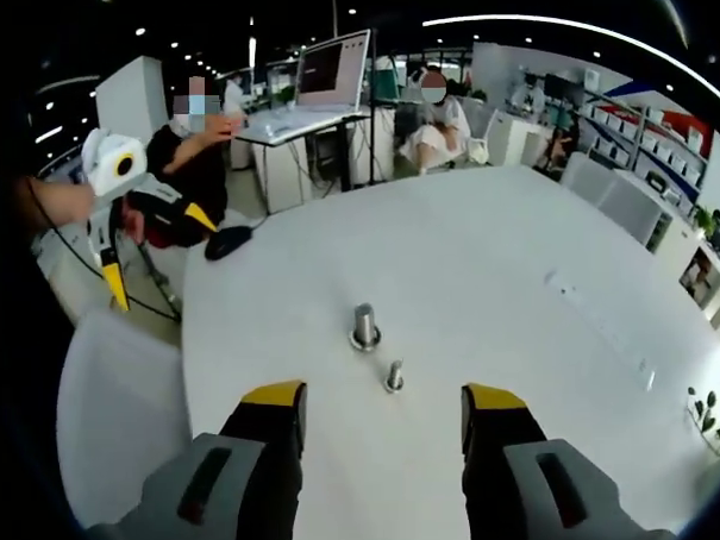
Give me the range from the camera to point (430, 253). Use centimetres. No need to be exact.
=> 42 centimetres
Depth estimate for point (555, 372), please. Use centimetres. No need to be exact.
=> 24 centimetres
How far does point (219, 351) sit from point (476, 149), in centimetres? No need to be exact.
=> 236 centimetres
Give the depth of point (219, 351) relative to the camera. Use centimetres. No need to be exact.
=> 30 centimetres
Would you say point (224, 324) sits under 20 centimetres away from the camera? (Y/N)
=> N
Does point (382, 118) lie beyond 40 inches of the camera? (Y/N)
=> Y
